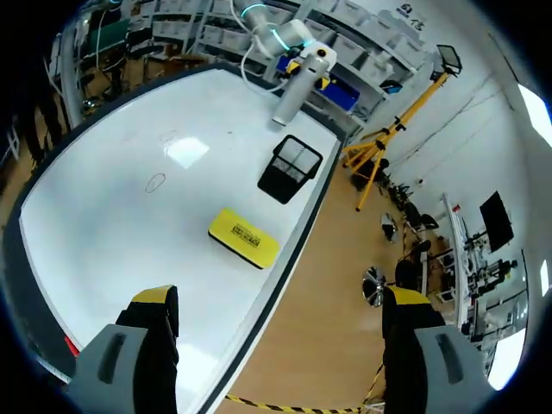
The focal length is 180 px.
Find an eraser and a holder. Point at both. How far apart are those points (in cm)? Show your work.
Eraser: at (244, 238), depth ≈ 26.9 cm
Holder: at (291, 166), depth ≈ 28.5 cm
Gap in the image plane ≈ 13.3 cm
Depth gap = 28.5 − 26.9 = 1.6 cm
Distance = √(gap in the image plane² + depth gap²) = √(13.3² + 1.6²) = 13.4 cm
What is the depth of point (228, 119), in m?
0.417
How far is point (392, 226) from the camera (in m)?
1.856
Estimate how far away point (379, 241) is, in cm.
167.3
